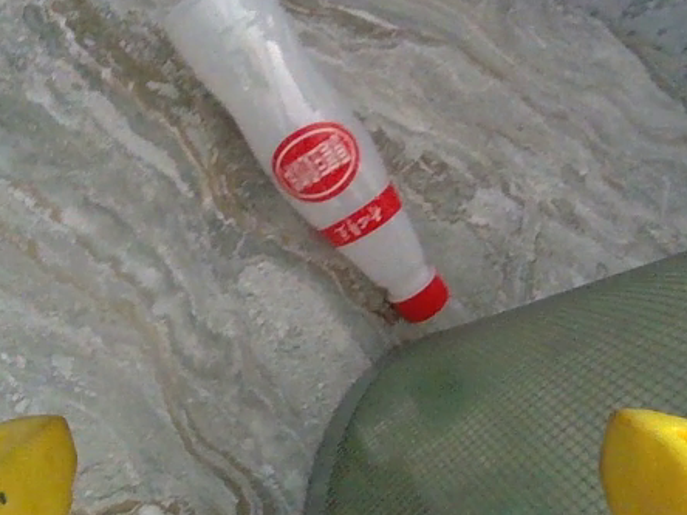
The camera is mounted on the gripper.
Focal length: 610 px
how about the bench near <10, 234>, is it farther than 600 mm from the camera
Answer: No
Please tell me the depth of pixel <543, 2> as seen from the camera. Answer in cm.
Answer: 54.4 cm
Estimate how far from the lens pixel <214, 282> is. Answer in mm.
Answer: 293 mm
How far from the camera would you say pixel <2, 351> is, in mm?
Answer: 235 mm
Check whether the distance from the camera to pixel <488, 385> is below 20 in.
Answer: Yes
